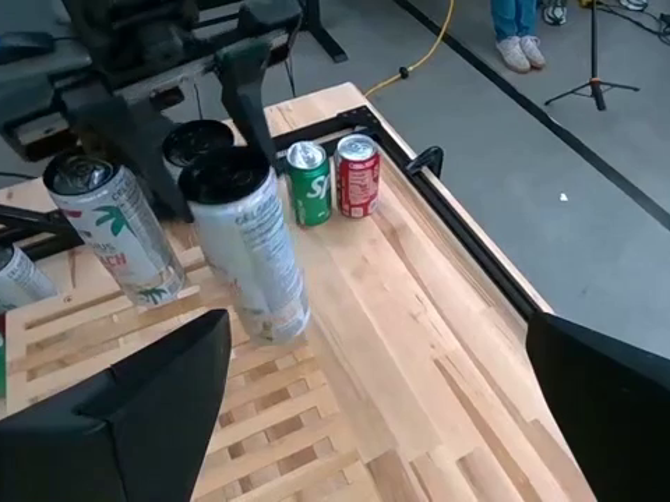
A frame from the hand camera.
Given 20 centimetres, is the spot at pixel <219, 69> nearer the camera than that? No.
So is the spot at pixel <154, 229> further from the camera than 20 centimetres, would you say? Yes.
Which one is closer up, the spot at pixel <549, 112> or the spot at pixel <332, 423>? The spot at pixel <332, 423>.
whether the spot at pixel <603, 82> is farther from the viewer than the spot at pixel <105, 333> Yes.
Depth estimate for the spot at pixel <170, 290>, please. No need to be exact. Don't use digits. Forty-three centimetres.
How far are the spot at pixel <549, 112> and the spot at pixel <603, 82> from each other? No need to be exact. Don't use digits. Forty-four centimetres.
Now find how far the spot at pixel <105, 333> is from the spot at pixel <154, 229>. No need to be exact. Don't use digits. Twelve centimetres.
